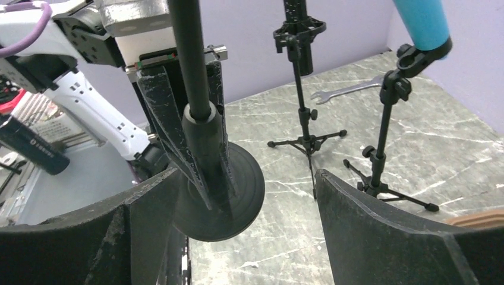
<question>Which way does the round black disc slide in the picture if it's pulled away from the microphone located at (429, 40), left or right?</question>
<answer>Left.</answer>
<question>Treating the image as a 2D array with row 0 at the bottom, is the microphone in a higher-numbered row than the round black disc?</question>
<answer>Yes.</answer>
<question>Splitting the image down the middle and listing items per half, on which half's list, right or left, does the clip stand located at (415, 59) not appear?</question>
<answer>Left.</answer>
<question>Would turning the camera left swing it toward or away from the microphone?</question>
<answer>Away from.</answer>
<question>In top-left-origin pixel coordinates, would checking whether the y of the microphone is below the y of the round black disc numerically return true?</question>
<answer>Yes.</answer>
